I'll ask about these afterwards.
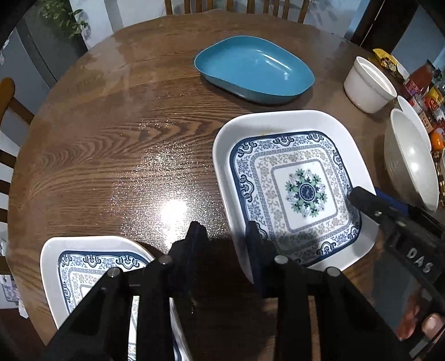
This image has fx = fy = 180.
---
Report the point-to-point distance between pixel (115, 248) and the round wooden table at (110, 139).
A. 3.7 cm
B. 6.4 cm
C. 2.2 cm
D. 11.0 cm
D.
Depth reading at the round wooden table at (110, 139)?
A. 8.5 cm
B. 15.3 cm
B.
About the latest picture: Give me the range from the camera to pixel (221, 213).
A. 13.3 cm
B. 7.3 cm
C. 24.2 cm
A.
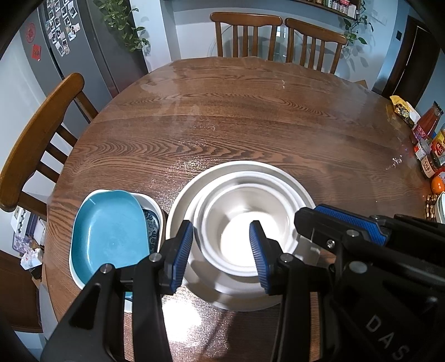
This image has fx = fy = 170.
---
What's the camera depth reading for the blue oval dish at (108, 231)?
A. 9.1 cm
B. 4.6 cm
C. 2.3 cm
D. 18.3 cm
D.
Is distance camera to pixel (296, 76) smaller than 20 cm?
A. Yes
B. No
B.
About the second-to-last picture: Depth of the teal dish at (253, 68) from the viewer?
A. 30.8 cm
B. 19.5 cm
B.
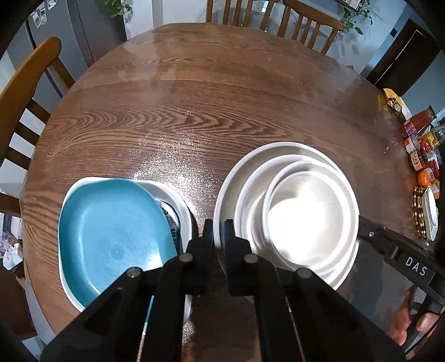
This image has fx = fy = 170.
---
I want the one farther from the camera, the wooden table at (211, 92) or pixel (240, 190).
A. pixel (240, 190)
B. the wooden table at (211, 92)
B.
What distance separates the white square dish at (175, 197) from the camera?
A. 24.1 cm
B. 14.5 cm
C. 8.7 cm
B.
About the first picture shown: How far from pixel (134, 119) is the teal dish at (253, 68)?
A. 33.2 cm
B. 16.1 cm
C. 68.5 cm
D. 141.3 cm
B.
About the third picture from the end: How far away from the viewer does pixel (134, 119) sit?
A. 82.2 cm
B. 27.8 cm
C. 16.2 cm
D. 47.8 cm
C.
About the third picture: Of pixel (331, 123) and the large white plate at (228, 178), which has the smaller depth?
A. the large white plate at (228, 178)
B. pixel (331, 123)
A.
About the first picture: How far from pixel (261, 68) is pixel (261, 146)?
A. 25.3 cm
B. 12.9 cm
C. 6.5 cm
B.
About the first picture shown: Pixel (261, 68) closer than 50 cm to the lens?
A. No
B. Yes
B.
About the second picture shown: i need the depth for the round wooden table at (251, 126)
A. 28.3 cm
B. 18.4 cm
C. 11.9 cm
A.
